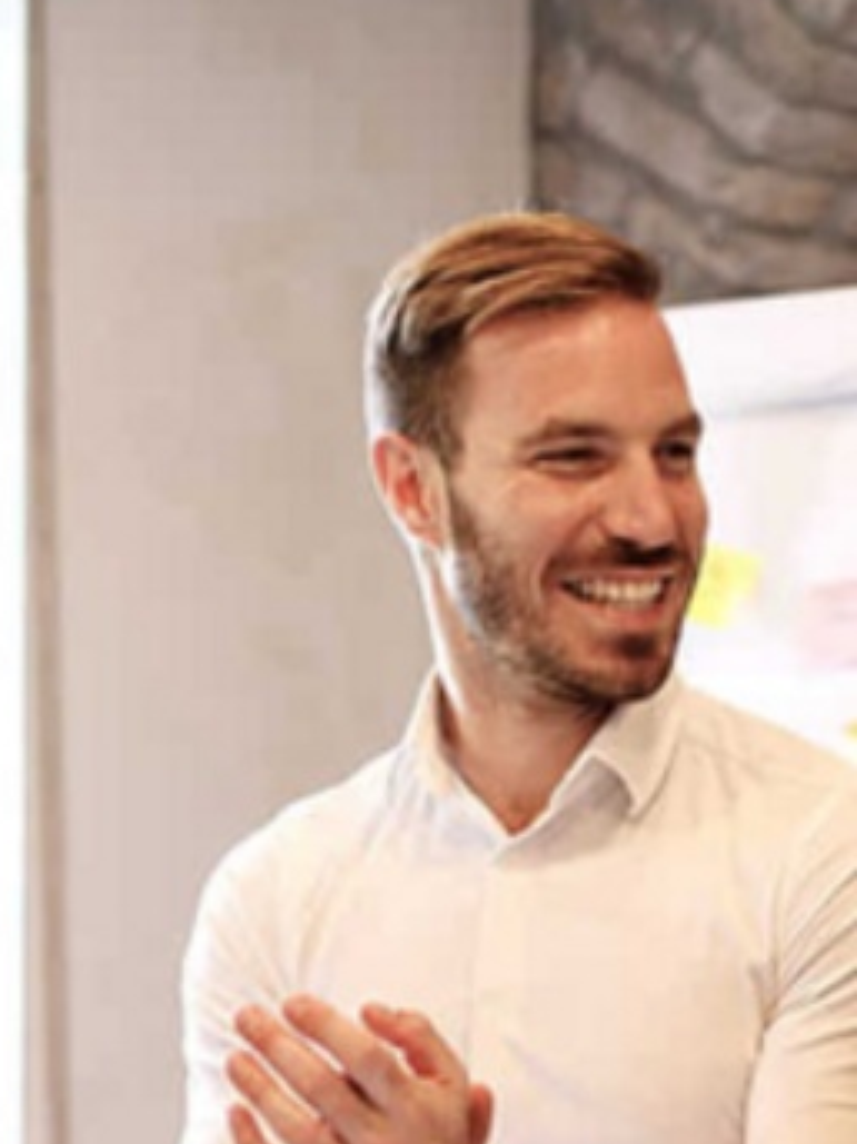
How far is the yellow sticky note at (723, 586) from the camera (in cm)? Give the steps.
Edge pixels: (736, 548), (712, 628)
Real span ≈ 8.8 cm
Span in the image = sqrt((736 - 712)^2 + (628 - 548)^2) = 84 px
Focal length ≈ 3310 px
Distance from the camera = focal length * real span / span in the image = 3310 * 8.8 / 84 = 346.8 cm
